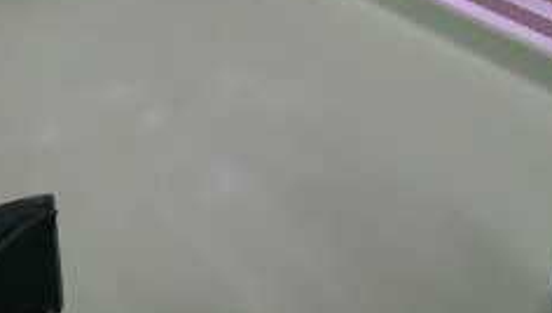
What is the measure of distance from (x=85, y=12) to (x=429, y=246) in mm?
200

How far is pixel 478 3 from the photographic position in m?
0.236

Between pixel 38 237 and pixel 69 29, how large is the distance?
0.199 meters

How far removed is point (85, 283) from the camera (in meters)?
0.158

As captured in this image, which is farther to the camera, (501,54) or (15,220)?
(501,54)

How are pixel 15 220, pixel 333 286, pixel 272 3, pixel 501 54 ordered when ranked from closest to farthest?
pixel 15 220 < pixel 333 286 < pixel 501 54 < pixel 272 3

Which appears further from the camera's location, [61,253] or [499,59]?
[499,59]

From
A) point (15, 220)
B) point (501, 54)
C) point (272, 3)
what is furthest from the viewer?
point (272, 3)

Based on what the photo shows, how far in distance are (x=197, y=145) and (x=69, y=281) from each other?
0.066m

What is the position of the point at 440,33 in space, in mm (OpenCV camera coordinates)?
(69, -51, 218)

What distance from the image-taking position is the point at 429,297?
0.146 m

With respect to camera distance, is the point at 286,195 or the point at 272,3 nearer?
the point at 286,195

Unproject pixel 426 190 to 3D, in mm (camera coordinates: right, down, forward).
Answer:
(50, 11, 170)

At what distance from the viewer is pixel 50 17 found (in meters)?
0.255

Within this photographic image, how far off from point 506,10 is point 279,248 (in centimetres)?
15.5

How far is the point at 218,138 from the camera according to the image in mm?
192

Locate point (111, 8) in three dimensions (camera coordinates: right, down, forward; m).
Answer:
(-0.083, -0.075, 0.255)

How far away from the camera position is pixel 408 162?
0.583 ft

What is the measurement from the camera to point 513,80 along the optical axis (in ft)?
0.652

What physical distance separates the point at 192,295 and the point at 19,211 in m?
0.087

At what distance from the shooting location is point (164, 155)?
0.189 m

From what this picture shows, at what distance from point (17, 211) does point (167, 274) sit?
0.291 feet

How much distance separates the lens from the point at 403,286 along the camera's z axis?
149 millimetres
